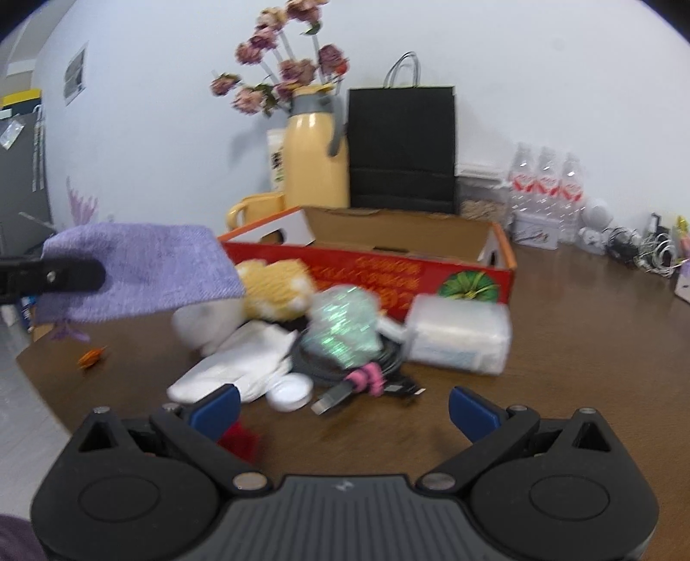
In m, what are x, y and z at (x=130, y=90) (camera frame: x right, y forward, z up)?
(-0.949, 0.913, 0.973)

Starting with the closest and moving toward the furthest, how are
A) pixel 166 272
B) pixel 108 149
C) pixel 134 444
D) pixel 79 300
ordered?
1. pixel 134 444
2. pixel 79 300
3. pixel 166 272
4. pixel 108 149

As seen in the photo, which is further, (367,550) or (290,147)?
(290,147)

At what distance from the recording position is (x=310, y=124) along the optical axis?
1.809 ft

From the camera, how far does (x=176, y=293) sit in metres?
0.178

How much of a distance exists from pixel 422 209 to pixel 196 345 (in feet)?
1.866

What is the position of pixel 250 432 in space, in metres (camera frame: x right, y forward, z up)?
(-0.062, 0.192, -0.078)

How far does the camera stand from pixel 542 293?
38.4 centimetres

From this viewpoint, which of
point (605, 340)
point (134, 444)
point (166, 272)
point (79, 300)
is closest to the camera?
point (134, 444)

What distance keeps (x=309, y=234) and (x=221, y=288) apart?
374 millimetres

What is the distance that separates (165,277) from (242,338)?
110 mm

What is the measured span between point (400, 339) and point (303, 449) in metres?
0.120

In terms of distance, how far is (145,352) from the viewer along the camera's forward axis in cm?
27.8

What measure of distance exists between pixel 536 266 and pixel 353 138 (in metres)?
0.483

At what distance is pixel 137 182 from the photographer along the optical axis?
1.125m

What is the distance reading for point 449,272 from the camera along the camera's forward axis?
0.903 ft

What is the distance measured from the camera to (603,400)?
0.199m

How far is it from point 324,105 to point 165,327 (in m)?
0.506

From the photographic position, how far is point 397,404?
220mm

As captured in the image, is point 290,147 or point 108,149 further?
point 108,149

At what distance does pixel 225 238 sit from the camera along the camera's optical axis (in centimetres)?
36.6

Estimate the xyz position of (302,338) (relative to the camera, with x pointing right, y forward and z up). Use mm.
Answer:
(-36, 268, -22)

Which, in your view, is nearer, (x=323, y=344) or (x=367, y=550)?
(x=367, y=550)
